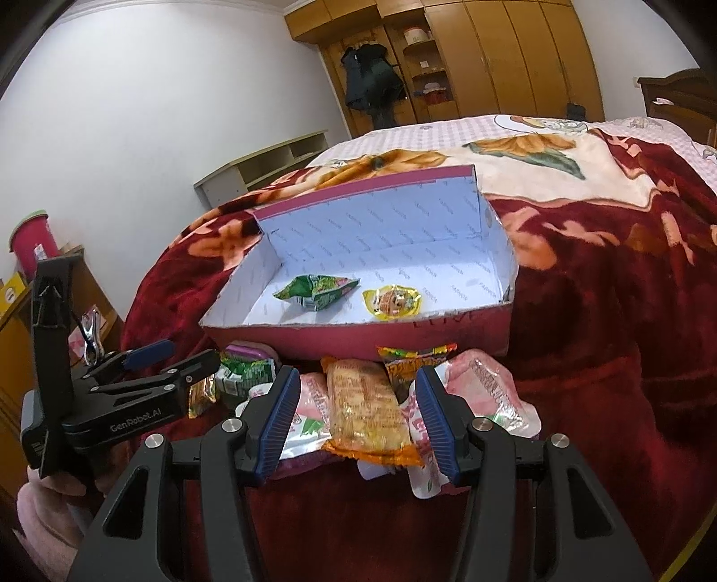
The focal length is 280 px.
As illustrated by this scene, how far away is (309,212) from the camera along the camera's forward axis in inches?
12.41

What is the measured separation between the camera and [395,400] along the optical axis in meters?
0.164

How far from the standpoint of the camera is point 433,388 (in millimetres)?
96

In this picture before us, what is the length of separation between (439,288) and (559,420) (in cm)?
15.6

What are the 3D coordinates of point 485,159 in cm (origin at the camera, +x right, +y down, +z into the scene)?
(28.0, -31.5, 51.2)

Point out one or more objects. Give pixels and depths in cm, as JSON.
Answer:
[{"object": "green snack packet", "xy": [316, 291], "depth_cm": 25.5}, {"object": "orange cracker pack", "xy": [365, 410], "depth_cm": 15.2}]

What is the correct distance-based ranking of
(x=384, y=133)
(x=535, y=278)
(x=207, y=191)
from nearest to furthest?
(x=535, y=278) → (x=384, y=133) → (x=207, y=191)

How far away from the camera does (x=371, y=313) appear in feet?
0.739

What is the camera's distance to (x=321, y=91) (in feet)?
8.276

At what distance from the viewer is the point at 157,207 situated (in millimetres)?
1185

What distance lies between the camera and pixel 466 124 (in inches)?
30.70

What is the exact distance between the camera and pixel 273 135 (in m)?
1.963

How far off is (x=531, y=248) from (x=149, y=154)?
179.6cm

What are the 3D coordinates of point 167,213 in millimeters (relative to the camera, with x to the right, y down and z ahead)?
(-1111, -503, 1251)

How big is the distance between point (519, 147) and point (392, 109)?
2.914m

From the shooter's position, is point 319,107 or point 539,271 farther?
point 319,107

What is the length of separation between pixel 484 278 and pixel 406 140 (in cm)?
81.8

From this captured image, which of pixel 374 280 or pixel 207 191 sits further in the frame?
pixel 207 191
